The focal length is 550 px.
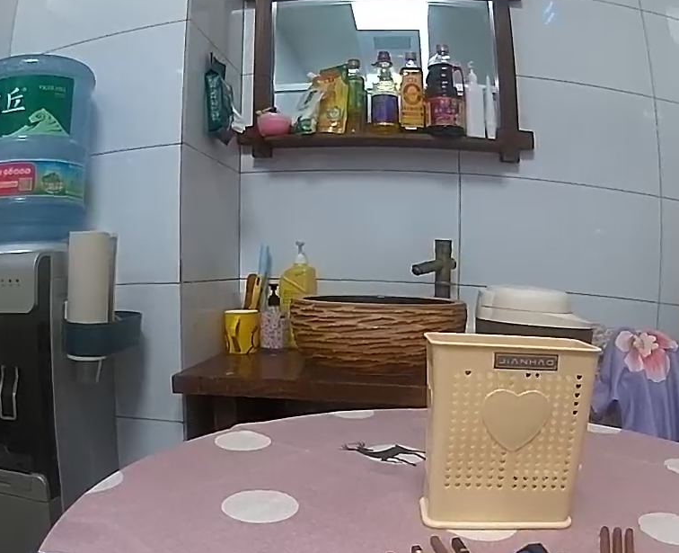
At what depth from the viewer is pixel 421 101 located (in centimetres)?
137.4

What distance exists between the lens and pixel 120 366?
114.1cm

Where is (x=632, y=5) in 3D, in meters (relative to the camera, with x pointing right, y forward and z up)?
(0.899, 1.378, 0.879)

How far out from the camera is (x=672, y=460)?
1.907 feet

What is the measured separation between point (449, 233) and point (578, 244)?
14.29 inches

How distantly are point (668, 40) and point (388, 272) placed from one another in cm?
117.0

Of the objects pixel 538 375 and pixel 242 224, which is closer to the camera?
pixel 538 375

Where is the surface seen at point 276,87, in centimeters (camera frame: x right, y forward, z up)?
(-17.0, 153.2, 55.4)

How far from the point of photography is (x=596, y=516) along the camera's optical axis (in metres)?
0.430

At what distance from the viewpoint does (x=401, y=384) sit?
1.005 meters

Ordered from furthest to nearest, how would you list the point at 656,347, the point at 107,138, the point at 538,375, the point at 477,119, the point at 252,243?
the point at 252,243 > the point at 477,119 > the point at 107,138 > the point at 656,347 > the point at 538,375

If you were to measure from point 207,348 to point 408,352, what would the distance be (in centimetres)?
48.9

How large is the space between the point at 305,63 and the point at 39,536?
137.7cm

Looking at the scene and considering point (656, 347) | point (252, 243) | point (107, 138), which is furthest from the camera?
point (252, 243)

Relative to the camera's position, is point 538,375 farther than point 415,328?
No

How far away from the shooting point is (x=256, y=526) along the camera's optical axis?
413 millimetres

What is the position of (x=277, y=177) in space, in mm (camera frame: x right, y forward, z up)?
(-167, 1512, 278)

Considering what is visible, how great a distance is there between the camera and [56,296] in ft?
2.959

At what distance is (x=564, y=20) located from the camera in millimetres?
1409

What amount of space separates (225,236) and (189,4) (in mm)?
599

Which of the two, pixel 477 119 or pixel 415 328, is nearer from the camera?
pixel 415 328

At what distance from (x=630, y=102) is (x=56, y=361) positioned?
1593 mm

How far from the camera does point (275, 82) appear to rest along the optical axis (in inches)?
60.32
